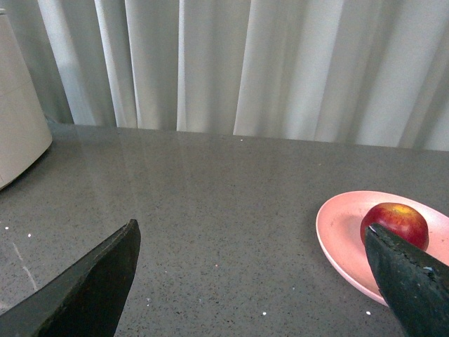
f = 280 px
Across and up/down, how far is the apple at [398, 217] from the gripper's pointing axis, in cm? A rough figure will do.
22 cm to the right, 16 cm down
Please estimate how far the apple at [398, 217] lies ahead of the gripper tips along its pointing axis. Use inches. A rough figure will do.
8 in
